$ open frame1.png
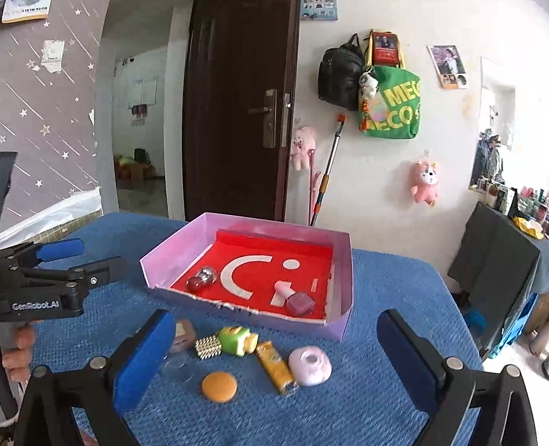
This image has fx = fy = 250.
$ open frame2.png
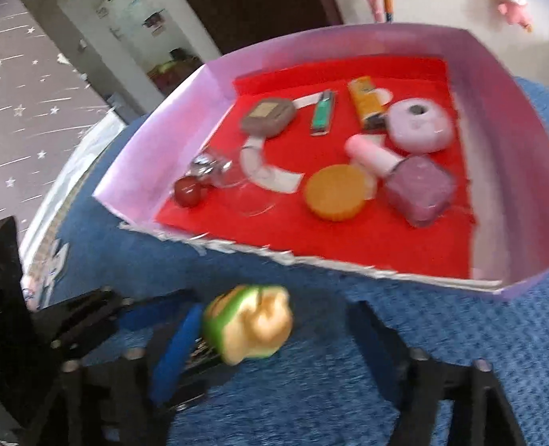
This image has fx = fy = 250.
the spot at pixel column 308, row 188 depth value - 15.1 cm
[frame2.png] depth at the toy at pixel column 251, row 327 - 10.1 cm
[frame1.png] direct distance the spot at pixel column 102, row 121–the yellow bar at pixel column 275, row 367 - 258.0 cm
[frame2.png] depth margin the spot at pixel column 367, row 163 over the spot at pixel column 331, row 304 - 2.3 cm
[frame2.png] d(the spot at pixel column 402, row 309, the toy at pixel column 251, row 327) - 7.6 cm
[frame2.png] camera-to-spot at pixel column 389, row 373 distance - 6.3 cm
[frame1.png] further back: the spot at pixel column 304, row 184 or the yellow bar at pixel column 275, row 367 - The spot at pixel column 304, row 184
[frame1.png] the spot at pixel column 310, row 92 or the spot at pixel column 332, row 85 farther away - The spot at pixel column 310, row 92
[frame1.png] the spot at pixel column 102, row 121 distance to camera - 181.5 cm
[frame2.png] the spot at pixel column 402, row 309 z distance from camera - 10.7 cm
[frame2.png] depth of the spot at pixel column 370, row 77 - 20.9 cm
